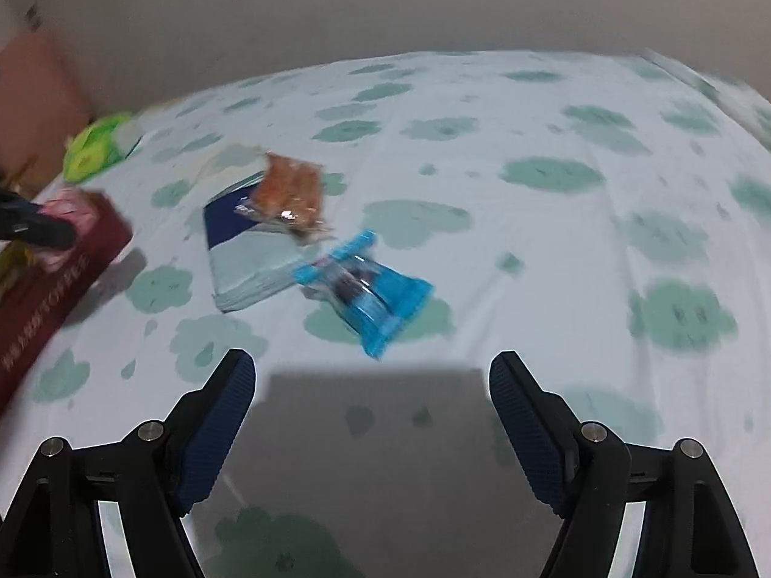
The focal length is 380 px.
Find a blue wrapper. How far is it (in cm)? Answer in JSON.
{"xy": [373, 299], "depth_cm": 16.5}
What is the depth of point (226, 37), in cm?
127.5
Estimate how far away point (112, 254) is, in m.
0.278
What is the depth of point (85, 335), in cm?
21.5
